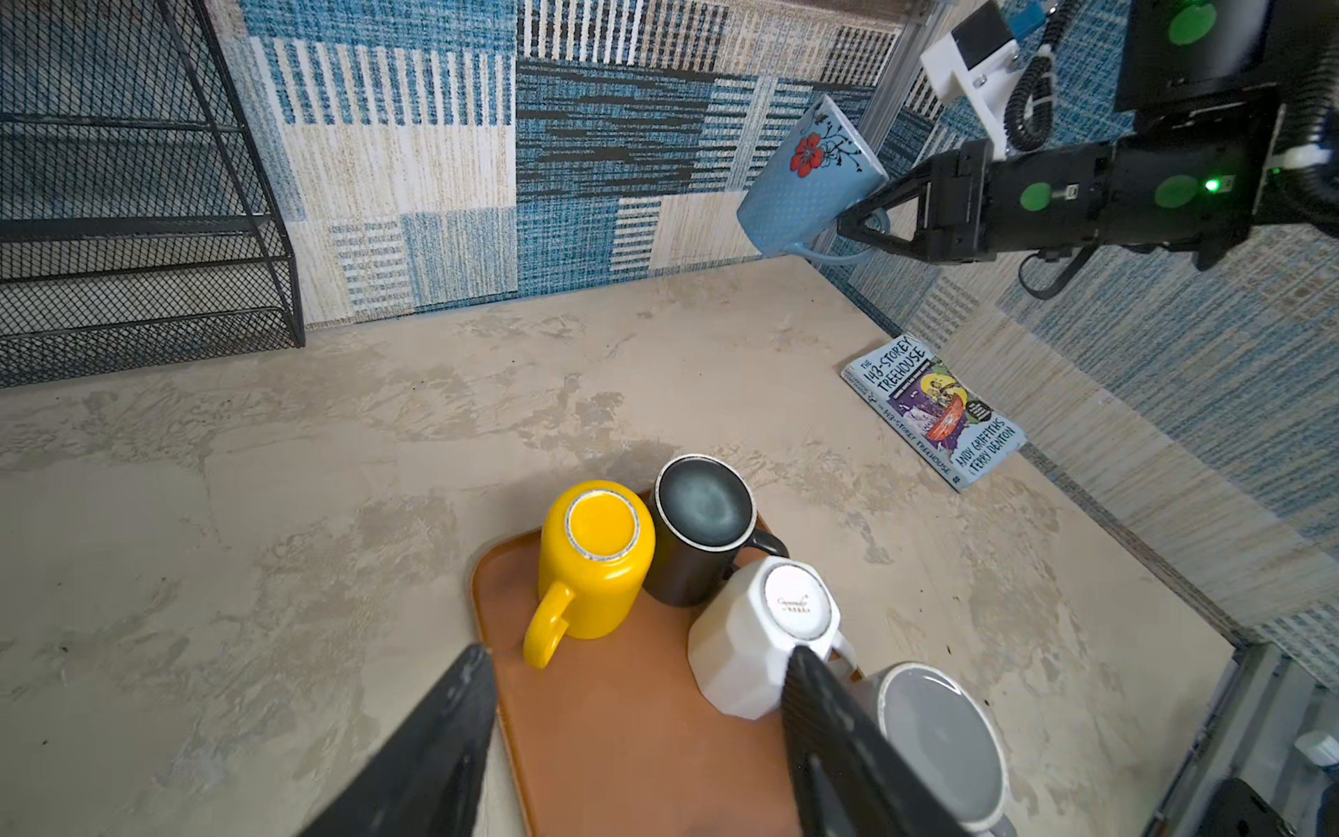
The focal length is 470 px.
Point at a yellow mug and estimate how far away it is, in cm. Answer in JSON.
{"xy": [597, 538], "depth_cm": 31.5}
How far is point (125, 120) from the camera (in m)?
0.361
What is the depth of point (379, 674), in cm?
32.9
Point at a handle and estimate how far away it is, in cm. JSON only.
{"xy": [546, 629], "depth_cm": 29.7}
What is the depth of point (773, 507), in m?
0.486
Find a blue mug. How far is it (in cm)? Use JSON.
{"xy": [825, 169], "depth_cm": 35.3}
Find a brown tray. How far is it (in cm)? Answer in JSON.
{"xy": [630, 759], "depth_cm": 32.4}
